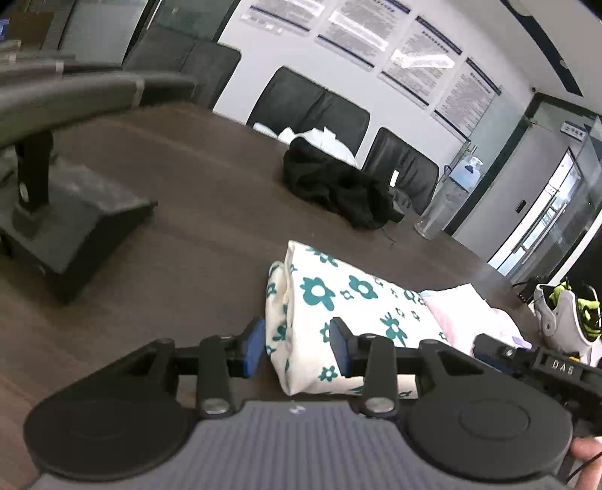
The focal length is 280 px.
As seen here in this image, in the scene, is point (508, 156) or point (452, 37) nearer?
point (452, 37)

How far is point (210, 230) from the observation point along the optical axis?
0.281 m

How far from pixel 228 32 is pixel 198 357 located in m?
2.816

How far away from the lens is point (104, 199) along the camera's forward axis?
0.168 meters

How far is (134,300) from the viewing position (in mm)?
176

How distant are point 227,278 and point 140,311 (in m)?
0.087

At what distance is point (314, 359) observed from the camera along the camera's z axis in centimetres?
16.9

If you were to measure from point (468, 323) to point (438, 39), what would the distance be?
2918 millimetres

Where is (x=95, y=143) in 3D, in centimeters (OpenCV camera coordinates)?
(-27.9, -15.3, 28.8)

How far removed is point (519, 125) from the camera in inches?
90.37

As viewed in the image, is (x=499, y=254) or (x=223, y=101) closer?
(x=223, y=101)

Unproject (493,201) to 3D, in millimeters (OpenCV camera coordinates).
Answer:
(2455, -683, 2887)

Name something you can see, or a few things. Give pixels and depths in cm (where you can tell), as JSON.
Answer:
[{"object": "dark wooden counter", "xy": [195, 242], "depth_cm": 25.6}, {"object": "folded floral cloth", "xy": [338, 312]}, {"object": "black garment", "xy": [335, 188], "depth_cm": 49.4}]

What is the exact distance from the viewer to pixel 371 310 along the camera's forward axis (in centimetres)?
21.8

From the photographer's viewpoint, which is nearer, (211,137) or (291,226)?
(291,226)

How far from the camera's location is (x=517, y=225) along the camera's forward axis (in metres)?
3.076

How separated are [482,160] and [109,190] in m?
3.482

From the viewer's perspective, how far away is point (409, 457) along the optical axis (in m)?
0.042
